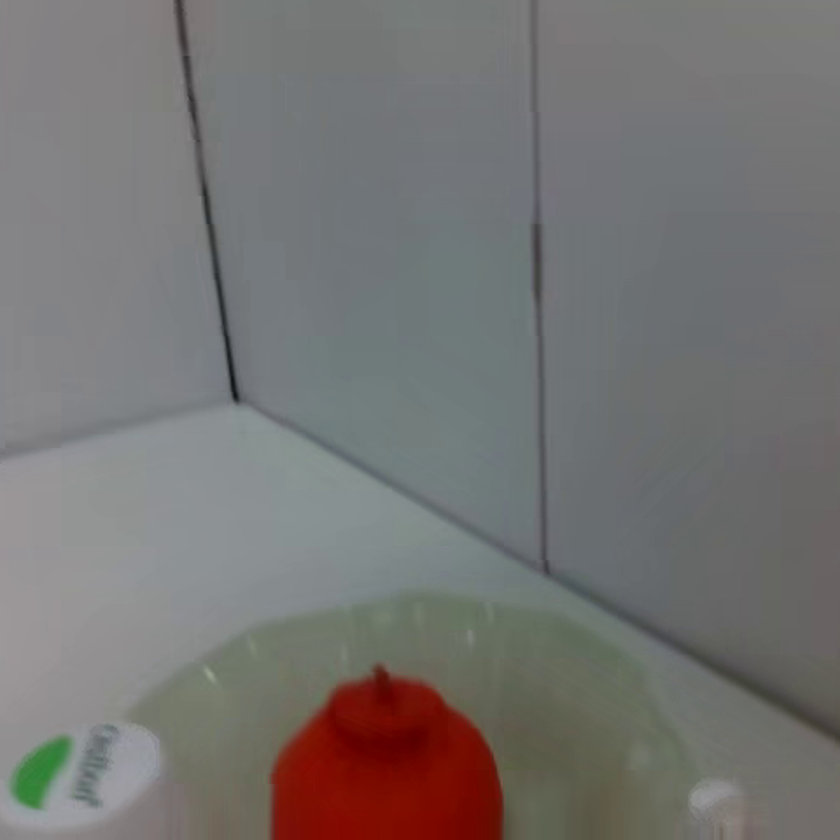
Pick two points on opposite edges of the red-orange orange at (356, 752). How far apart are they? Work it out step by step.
Physical size ≈ 7.8 cm
Edges: (280, 752), (490, 752)
Apparent size = 490 - 280 = 210 px
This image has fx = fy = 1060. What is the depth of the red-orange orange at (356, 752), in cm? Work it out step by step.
Depth = focal length * physical size / apparent size = 1060 * 7.8 / 210 = 39.4 cm
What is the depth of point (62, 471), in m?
0.765
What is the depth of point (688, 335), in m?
0.470
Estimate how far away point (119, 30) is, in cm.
75.1
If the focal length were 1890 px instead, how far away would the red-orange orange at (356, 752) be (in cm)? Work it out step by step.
Depth = focal length * physical size / apparent size = 1890 * 7.8 / 210 = 70.2 cm
